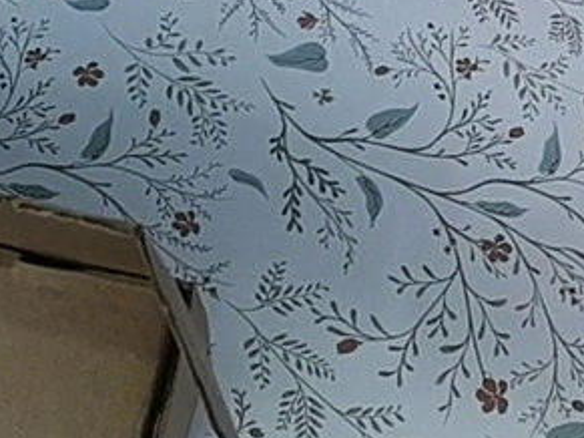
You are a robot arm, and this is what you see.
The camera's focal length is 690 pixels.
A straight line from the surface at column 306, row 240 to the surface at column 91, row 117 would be 13.4 centimeters long.
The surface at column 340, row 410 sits 32.6 centimeters from the camera.
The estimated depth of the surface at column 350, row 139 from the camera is 36.5 centimeters.
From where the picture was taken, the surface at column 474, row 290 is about 34.6 centimeters away.
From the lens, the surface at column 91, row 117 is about 36.0 centimeters away.
